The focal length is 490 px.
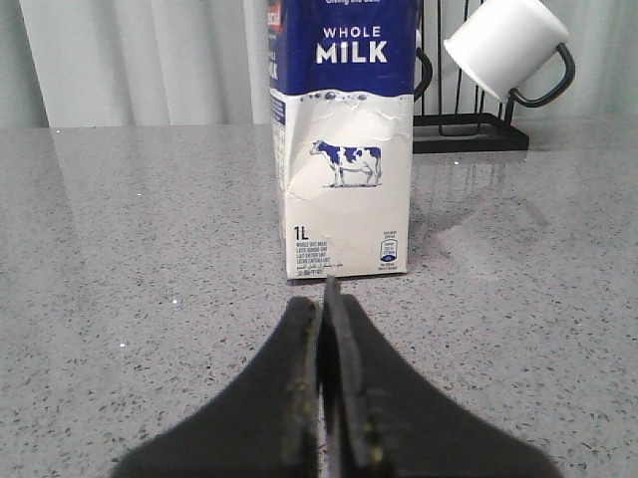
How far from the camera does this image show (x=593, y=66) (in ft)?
2.251

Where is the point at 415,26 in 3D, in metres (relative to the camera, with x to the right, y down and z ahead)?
(0.048, -0.095, 0.246)

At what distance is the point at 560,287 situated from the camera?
0.945 feet

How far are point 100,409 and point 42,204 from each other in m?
0.284

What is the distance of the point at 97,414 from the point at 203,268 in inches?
4.87

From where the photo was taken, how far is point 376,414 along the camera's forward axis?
0.220 ft

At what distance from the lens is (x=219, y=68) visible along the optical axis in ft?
2.239

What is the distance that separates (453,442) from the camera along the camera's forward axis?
0.061 metres

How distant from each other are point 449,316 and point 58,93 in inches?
25.38

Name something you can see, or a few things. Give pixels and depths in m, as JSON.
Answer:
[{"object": "milk", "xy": [344, 149], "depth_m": 0.264}]

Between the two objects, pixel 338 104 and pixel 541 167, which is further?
pixel 541 167

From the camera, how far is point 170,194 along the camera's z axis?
0.447 m

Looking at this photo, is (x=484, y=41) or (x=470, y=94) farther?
(x=470, y=94)

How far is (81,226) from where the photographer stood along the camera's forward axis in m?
0.387

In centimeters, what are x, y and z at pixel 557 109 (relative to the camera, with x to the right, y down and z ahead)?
(34.2, -15.5, 70.9)

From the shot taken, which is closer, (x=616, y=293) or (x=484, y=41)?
(x=616, y=293)

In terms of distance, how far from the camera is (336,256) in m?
0.289

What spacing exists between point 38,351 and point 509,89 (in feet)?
1.524
